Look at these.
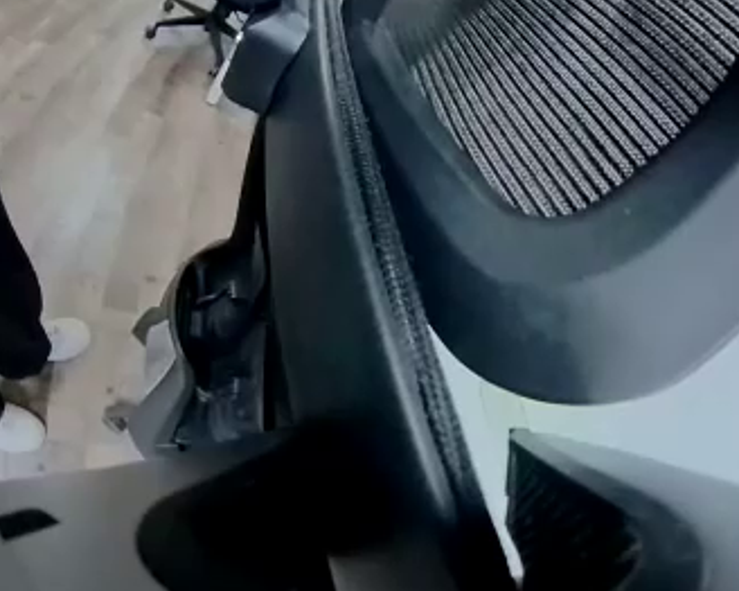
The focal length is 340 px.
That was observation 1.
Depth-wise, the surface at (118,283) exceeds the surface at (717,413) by 0.49 m.
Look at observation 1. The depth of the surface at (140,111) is 1.23 m.
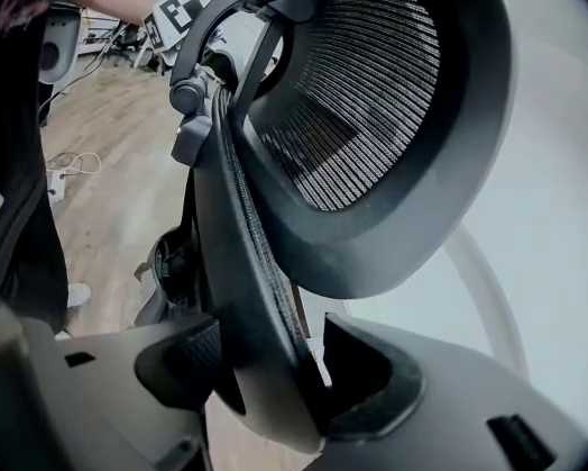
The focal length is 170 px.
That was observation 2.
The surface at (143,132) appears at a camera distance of 1.19 m.
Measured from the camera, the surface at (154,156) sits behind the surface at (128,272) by 0.51 m.
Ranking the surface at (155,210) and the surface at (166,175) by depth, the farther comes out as the surface at (166,175).
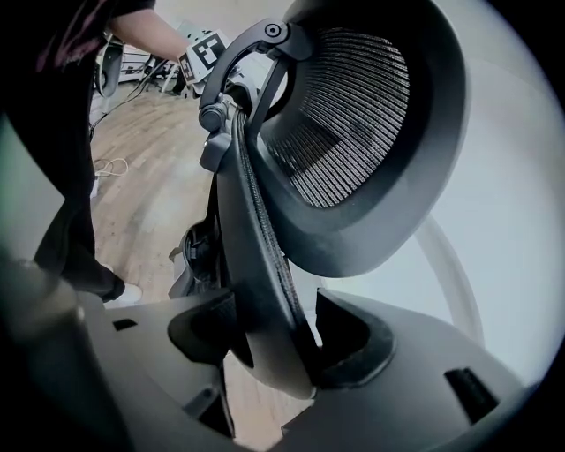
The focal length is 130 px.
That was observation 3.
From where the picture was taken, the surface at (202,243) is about 0.36 m away.
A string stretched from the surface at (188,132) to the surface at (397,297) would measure 3.27 m.
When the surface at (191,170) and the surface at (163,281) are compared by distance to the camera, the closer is the surface at (163,281).
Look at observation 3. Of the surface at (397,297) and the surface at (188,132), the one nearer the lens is the surface at (397,297).
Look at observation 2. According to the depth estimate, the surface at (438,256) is 1.00 m from the camera.
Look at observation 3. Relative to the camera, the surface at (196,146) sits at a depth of 1.62 m.
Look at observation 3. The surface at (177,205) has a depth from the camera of 1.03 m.
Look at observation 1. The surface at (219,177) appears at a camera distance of 1.37 m.
